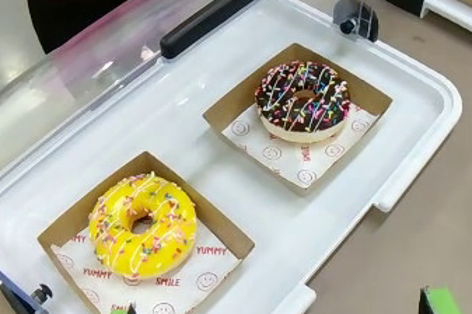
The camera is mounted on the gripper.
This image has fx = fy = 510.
* **the sprinkled donut at (301, 98) breadth:** 3.6 inches
* **the yellow donut at (149, 253) aperture needed:** 3.6 inches
